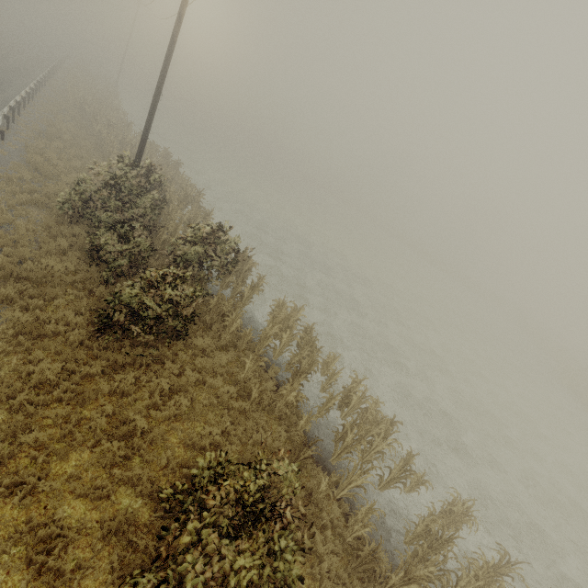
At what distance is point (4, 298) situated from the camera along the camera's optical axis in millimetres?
8305

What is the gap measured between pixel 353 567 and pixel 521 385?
88.4 ft

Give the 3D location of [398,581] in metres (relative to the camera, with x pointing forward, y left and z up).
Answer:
(6.46, -2.29, -6.31)

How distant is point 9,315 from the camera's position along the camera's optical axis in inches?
307

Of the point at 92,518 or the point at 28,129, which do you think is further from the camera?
the point at 28,129

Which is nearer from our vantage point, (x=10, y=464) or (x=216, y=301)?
(x=10, y=464)

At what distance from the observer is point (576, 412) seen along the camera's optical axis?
27.1m

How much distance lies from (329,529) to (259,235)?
68.1ft

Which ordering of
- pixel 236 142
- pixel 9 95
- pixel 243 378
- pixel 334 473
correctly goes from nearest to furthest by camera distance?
pixel 334 473
pixel 243 378
pixel 9 95
pixel 236 142

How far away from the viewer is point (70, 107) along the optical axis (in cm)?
2662

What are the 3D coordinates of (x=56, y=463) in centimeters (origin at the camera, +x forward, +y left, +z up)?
(622, 502, -359)

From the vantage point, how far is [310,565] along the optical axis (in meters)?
6.89

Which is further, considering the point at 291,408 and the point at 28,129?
the point at 28,129

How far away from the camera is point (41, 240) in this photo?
11.0m

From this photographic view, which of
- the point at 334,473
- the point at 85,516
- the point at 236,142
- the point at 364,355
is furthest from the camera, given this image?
the point at 236,142

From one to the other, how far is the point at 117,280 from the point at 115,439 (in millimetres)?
6373

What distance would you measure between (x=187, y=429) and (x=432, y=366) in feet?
56.8

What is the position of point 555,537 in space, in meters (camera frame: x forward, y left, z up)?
(12.20, -10.85, -10.09)

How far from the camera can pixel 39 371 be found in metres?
7.16

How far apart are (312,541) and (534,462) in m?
16.1

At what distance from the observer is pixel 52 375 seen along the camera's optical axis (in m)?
7.35

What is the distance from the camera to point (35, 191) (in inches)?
533
